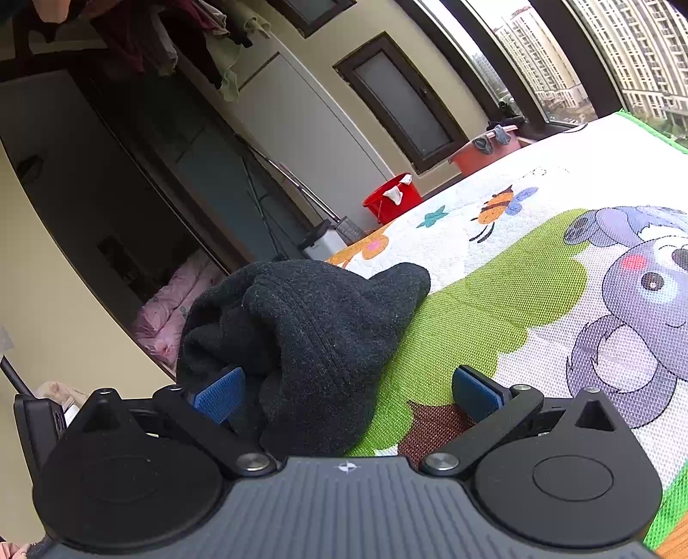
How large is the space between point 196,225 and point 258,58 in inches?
52.46

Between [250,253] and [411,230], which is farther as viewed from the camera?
[250,253]

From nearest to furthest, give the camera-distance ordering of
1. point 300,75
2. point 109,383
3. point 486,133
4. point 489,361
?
point 489,361, point 109,383, point 486,133, point 300,75

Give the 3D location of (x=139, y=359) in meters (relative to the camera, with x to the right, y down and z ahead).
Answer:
(-0.635, 0.203, 0.814)

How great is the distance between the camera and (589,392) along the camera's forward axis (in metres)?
0.071

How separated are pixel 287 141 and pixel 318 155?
25.4 cm

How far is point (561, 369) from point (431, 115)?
216.8 cm

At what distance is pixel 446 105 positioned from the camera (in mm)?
1780

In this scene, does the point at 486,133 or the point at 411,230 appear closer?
the point at 411,230

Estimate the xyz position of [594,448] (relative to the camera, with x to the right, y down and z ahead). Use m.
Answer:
(0.054, 0.034, 0.048)

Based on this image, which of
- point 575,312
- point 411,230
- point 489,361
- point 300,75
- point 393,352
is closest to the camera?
point 575,312

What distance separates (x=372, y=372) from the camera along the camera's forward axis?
160 millimetres

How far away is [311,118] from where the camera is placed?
193.9cm

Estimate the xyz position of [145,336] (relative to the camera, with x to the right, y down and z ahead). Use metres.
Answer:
(-1.094, 0.239, 1.472)

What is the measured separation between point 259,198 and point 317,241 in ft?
2.481

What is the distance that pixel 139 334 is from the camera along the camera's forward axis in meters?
1.481

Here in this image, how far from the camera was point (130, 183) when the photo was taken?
1.765 metres

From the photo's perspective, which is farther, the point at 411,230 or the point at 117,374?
the point at 117,374

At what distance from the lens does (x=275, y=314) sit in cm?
14.7

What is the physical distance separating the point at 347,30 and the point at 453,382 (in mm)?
2299

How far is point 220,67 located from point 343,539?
2.183 meters

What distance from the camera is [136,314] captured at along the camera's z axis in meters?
1.508

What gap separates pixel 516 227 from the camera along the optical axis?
0.698 feet
